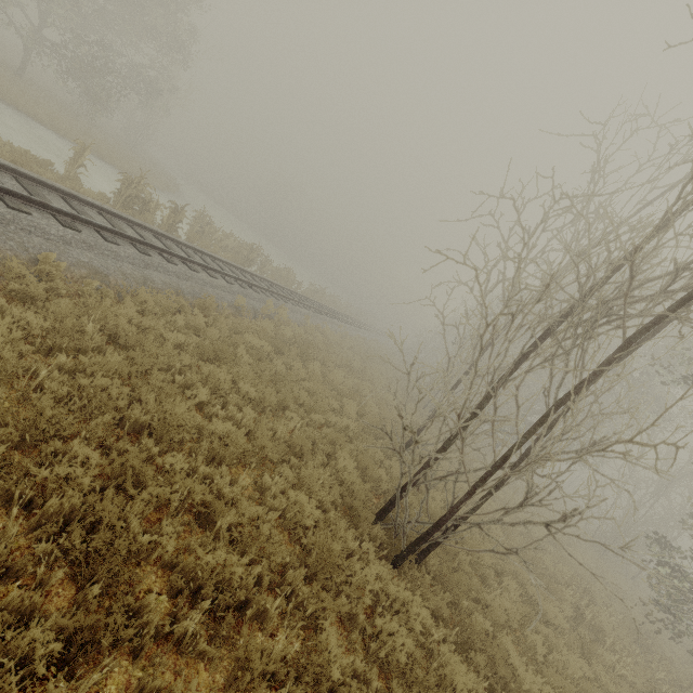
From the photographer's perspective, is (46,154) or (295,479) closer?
(295,479)

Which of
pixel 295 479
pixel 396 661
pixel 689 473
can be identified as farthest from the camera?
pixel 689 473

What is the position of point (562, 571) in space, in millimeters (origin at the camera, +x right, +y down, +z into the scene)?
(6877, 7153, 11031)

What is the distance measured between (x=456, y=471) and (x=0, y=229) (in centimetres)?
936

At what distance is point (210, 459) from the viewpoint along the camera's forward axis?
5434 millimetres

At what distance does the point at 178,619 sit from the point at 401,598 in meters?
3.24

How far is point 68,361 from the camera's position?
4.96 metres

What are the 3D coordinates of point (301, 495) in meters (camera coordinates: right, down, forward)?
(-0.72, 2.39, 5.55)

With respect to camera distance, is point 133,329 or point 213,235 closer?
point 133,329

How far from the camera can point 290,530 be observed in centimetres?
555

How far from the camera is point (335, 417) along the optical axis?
9.59 m

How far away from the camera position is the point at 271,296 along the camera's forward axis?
55.7 feet

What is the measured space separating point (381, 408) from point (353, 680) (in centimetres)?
1022

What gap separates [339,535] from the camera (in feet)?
17.8

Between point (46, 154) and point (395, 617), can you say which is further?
point (46, 154)

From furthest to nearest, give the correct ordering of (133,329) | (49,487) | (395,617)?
(133,329) > (395,617) > (49,487)

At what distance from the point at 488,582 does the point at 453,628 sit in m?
2.93

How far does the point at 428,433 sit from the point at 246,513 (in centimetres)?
1266

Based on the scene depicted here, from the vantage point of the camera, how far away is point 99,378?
4684mm

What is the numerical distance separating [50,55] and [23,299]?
1070 inches

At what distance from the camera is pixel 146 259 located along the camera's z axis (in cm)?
945

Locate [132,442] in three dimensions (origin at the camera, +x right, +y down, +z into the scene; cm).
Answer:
(-303, 136, 490)
